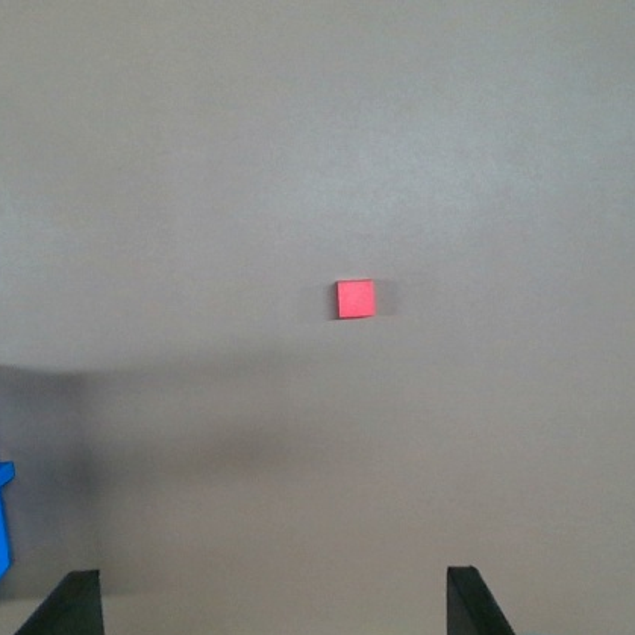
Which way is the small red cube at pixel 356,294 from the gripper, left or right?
For the small red cube at pixel 356,294, it's right.
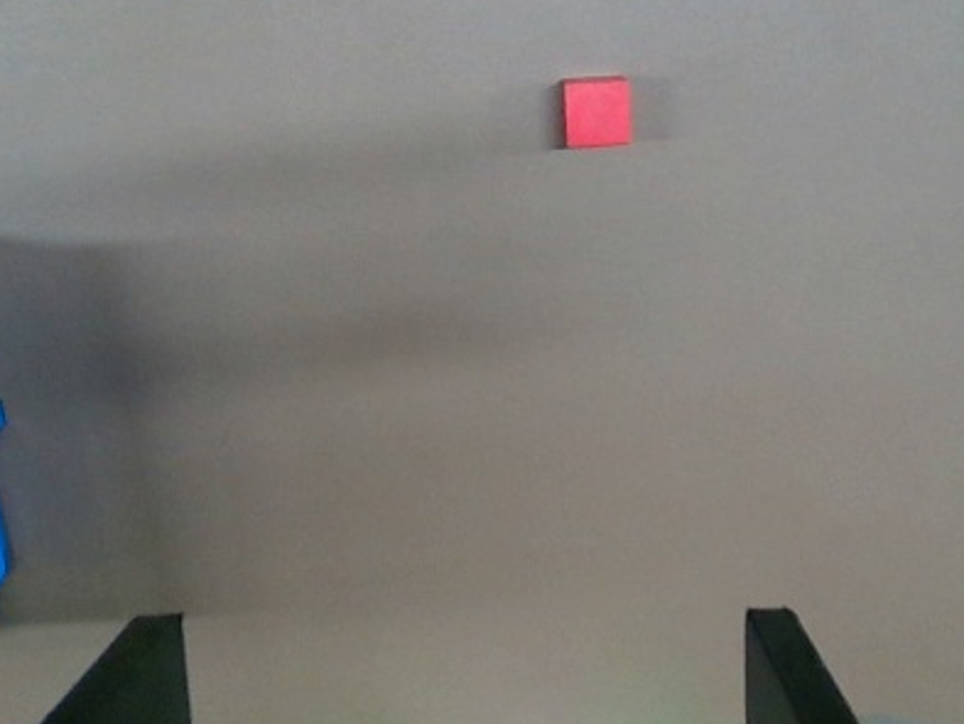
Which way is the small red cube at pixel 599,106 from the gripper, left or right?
For the small red cube at pixel 599,106, it's right.
